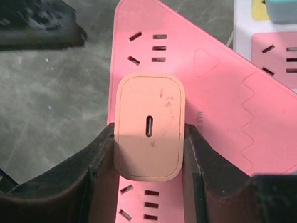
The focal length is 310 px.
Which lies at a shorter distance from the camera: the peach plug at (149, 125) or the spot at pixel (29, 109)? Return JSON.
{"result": "peach plug at (149, 125)"}

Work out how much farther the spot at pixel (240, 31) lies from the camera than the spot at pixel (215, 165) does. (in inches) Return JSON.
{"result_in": 3.7}

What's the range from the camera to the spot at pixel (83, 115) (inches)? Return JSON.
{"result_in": 10.7}

